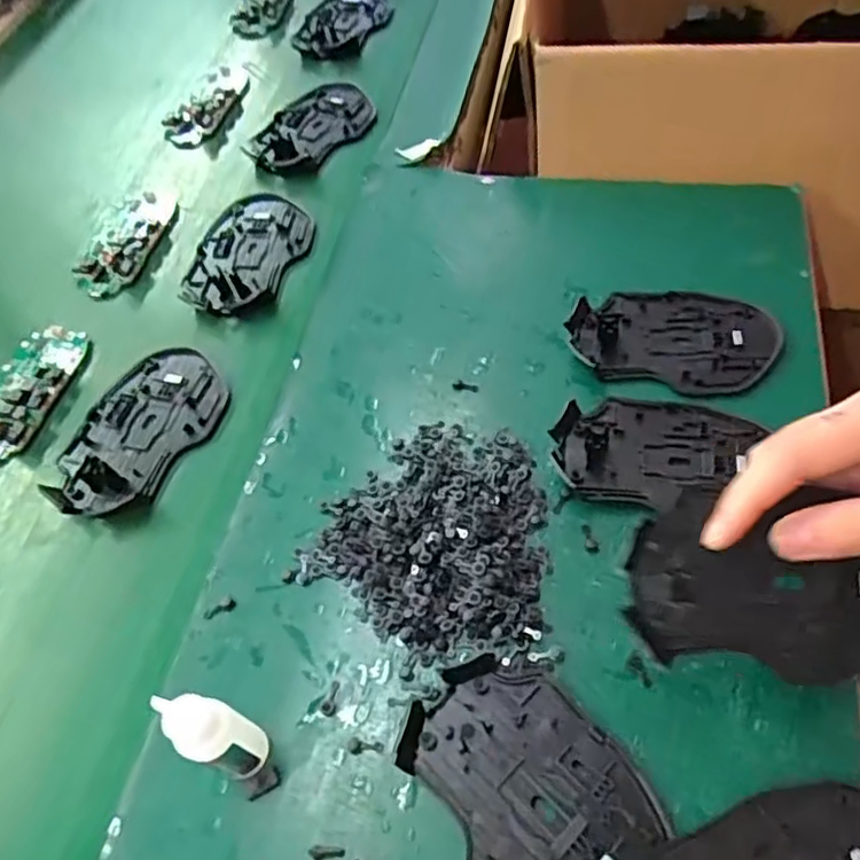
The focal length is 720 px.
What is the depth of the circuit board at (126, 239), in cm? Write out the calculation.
Edges: (157, 193), (90, 297)
Physical span ≈ 8.4 cm
Span in pixels = sqrt((157 - 90)^2 + (297 - 193)^2) = 124 px
Depth = focal length * physical span / span in pixels = 720 * 8.4 / 124 = 48.8 cm
